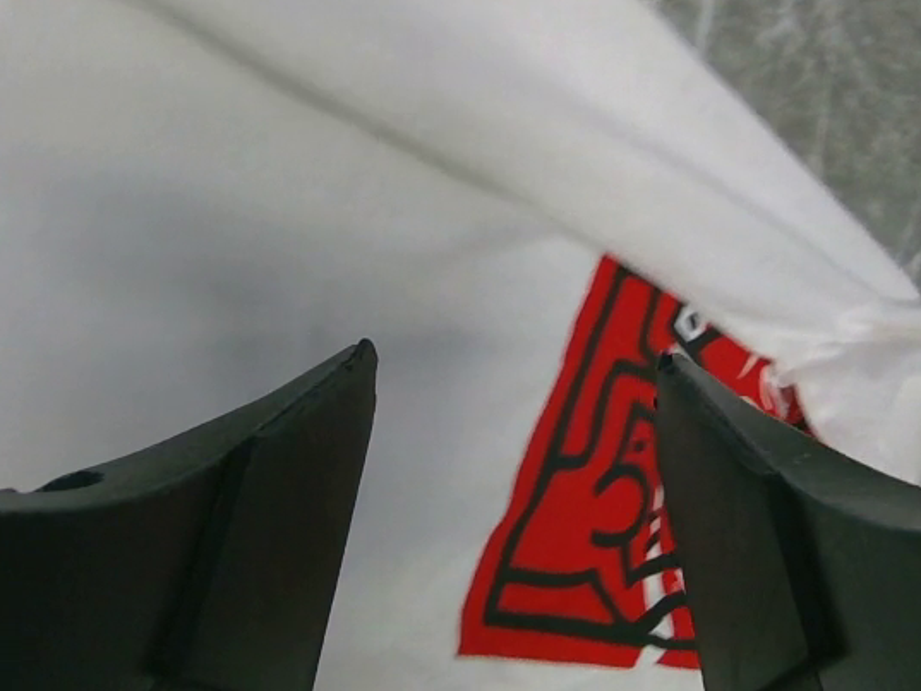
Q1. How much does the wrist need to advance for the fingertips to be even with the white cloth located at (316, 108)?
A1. Approx. 3.2 in.

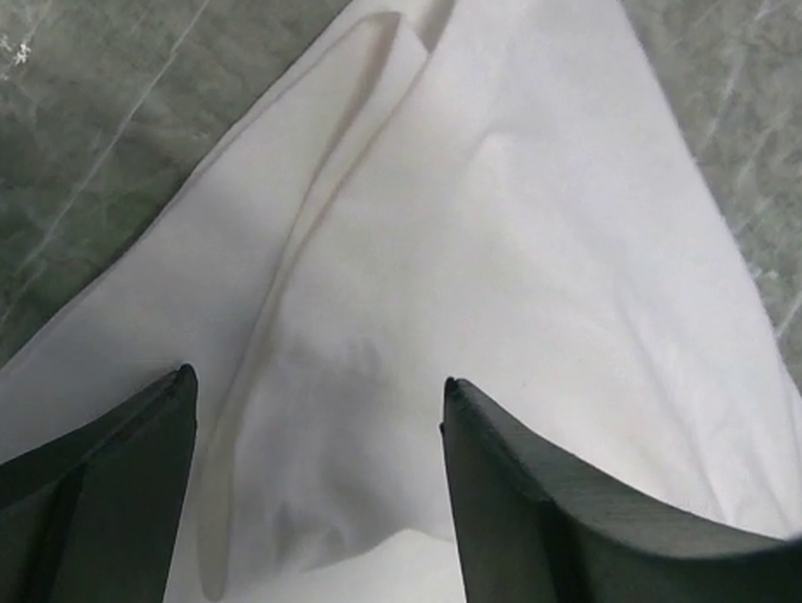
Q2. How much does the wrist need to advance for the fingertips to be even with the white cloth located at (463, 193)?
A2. Approx. 2.4 in.

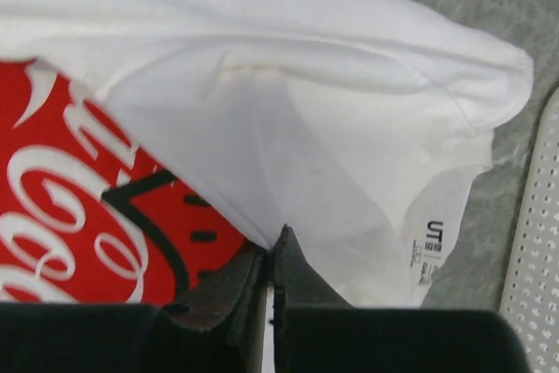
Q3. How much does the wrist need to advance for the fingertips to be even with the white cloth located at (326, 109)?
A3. Approx. 4.0 in.

